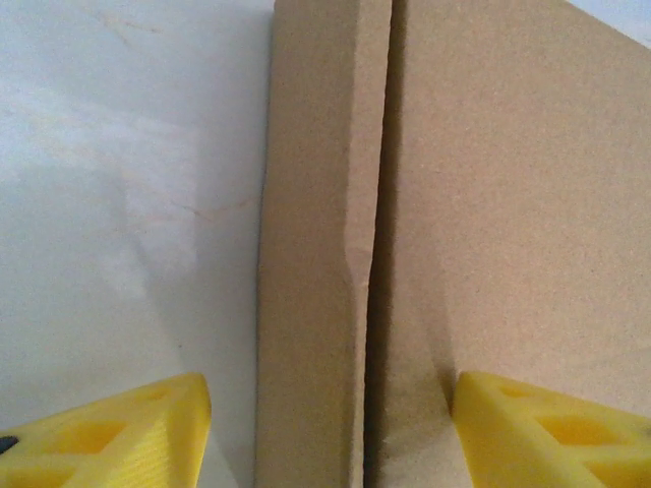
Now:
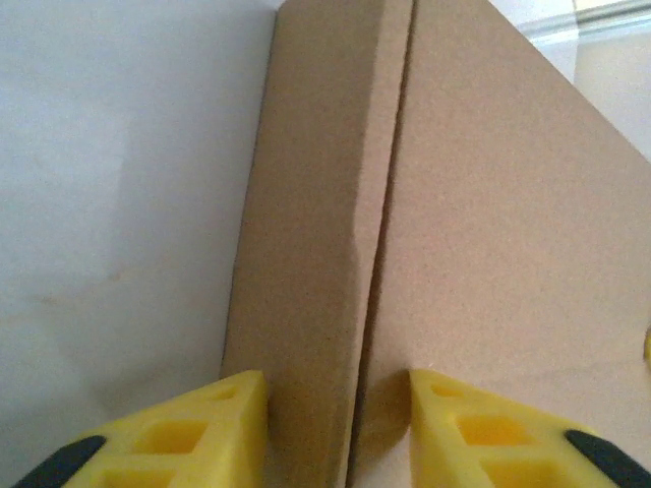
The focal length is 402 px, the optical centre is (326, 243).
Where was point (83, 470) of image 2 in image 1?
on the gripper
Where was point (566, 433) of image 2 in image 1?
on the gripper
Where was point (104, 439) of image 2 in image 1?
on the gripper
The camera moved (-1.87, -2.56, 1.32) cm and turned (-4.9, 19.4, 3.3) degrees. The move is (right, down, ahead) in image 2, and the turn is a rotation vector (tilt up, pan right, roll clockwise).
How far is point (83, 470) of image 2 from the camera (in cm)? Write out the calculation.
Match in image 1: it moves with the camera, so can't triangulate
Estimated depth ≈ 5.5 cm
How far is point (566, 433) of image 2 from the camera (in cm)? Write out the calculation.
Match in image 1: it moves with the camera, so can't triangulate
Estimated depth ≈ 6.3 cm
